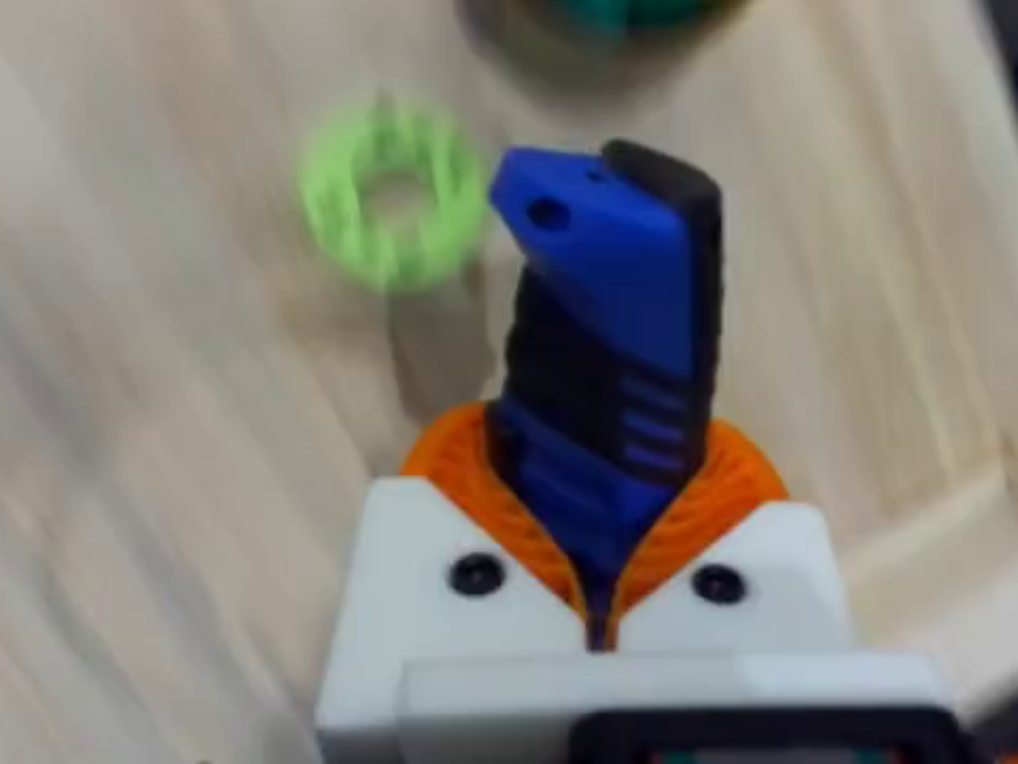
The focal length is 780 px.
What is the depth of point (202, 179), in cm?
36.4
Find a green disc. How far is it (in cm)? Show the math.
Pixel: (395, 141)
Opposite edges: (357, 118), (439, 281)
Span in pixels = √((439 - 357)² + (281 - 118)²) = 182 px
Physical span ≈ 8.4 cm
Distance from the camera = focal length × physical span / span in pixels = 780 × 8.4 / 182 = 36.0 cm
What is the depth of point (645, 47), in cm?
42.0
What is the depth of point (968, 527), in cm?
50.4
